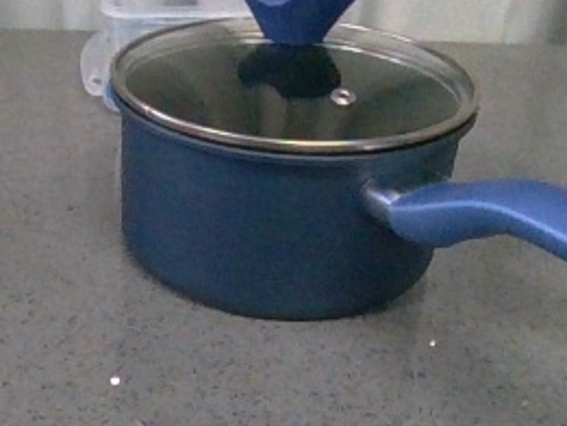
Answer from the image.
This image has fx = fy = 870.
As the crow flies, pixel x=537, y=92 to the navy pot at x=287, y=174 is 40.0 cm.
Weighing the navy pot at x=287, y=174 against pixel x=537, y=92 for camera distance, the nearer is the navy pot at x=287, y=174.
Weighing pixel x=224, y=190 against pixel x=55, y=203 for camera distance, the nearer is pixel x=224, y=190.
